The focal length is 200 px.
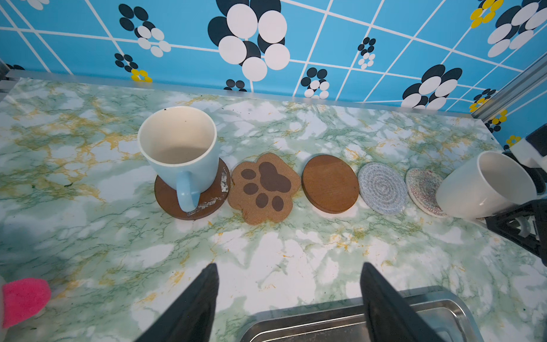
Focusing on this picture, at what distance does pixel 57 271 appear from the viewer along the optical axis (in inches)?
10.75

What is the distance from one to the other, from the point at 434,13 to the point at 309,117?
12.29 inches

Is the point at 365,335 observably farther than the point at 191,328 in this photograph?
Yes

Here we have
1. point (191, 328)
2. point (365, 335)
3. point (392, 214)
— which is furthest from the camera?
point (392, 214)

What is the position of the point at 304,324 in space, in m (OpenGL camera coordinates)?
(0.041, -0.188, -0.268)

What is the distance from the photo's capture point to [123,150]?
0.356 m

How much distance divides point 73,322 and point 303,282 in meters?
0.276

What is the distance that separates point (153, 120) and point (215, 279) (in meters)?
0.222

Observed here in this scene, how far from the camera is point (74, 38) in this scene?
377 mm

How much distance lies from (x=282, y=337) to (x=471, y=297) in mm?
317

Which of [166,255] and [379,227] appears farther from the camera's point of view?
[379,227]

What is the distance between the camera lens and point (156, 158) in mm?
264

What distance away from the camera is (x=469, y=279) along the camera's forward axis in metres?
0.329

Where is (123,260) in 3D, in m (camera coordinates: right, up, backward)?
(-0.199, -0.111, -0.286)

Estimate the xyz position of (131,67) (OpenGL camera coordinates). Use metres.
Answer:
(-0.297, 0.206, -0.428)

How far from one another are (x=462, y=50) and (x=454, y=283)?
484 mm

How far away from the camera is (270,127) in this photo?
1.397ft

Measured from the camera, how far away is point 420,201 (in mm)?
380

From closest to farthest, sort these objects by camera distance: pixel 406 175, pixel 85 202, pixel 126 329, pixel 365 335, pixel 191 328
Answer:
pixel 191 328
pixel 126 329
pixel 365 335
pixel 85 202
pixel 406 175

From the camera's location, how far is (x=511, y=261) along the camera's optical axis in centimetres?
35.7

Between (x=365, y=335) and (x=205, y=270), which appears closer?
(x=205, y=270)

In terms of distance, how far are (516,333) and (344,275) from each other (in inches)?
11.19

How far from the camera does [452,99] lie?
560mm
